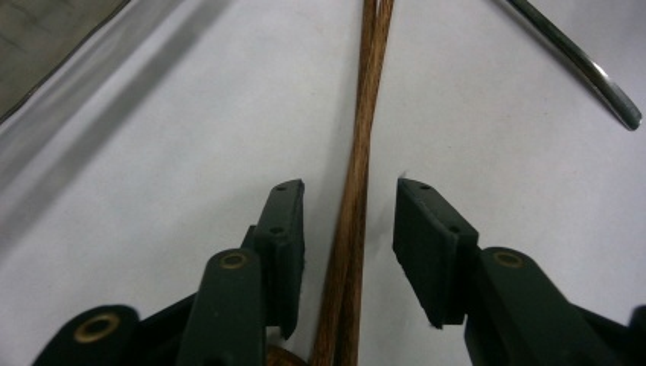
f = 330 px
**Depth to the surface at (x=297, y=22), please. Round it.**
The depth is 0.12 m.

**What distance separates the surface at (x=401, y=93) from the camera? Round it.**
0.13 m or so.

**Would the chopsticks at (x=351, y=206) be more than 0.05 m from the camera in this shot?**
yes

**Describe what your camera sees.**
My open dark gripper jaws are on either side of a pair of slim brown wooden sticks lying on a white surface, with part of a shiny metal rod-like object at the upper right.

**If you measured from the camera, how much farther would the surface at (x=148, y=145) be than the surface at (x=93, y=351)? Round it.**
Approximately 0.06 m.

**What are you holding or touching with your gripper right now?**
Nothing that I can see; the jaws are open.

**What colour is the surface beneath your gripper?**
The surface is white.

